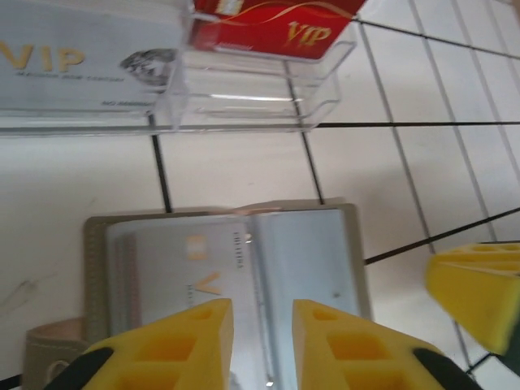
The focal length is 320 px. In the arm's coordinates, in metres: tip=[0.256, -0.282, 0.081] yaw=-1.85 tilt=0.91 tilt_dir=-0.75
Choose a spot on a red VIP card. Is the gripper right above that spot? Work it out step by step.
Red VIP card: at (272, 23)
Where the gripper would land: (186, 308)
Error right in the picture ~ 0.018 m
Error up in the picture ~ 0.137 m
Picture right, in the arm's axes = (cos(yaw), sin(yaw)) = (cos(-1.85), sin(-1.85)) = (-0.276, -0.961)
Picture up, in the arm's axes = (-sin(yaw), cos(yaw)) = (0.961, -0.276)
Move = error right * picture right + error up * picture up = 0.018 * (-0.276, -0.961) + 0.137 * (0.961, -0.276) = (0.127, -0.055) m
Target = tip + move = (0.256, -0.282) + (0.127, -0.055) = (0.383, -0.337) m
Distance to move = sqrt(0.127**2 + (-0.055)**2) = 0.138 m
Lined up (within 0.02 m)? 0.138 >= 0.02, so no
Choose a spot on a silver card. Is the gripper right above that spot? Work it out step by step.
Silver card: at (191, 272)
Where the gripper would land: (186, 308)
Error right in the picture ~ -0.003 m
Error up in the picture ~ 0.017 m
Picture right, in the arm's axes = (cos(yaw), sin(yaw)) = (cos(-1.85), sin(-1.85)) = (-0.276, -0.961)
Picture up, in the arm's axes = (-sin(yaw), cos(yaw)) = (0.961, -0.276)
Move = error right * picture right + error up * picture up = -0.003 * (-0.276, -0.961) + 0.017 * (0.961, -0.276) = (0.017, -0.002) m
Target = tip + move = (0.256, -0.282) + (0.017, -0.002) = (0.273, -0.284) m
Distance to move = sqrt(0.017**2 + (-0.002)**2) = 0.017 m
Lined up (within 0.02 m)? 0.017 < 0.02, so yes
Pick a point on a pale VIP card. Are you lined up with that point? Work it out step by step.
Pale VIP card: at (82, 61)
Where the gripper would land: (186, 308)
Error right in the picture ~ -0.061 m
Error up in the picture ~ 0.093 m
Picture right, in the arm's axes = (cos(yaw), sin(yaw)) = (cos(-1.85), sin(-1.85)) = (-0.276, -0.961)
Picture up, in the arm's axes = (-sin(yaw), cos(yaw)) = (0.961, -0.276)
Move = error right * picture right + error up * picture up = -0.061 * (-0.276, -0.961) + 0.093 * (0.961, -0.276) = (0.106, 0.033) m
Target = tip + move = (0.256, -0.282) + (0.106, 0.033) = (0.362, -0.249) m
Distance to move = sqrt(0.106**2 + 0.033**2) = 0.111 m
Lined up (within 0.02 m)? 0.111 >= 0.02, so no
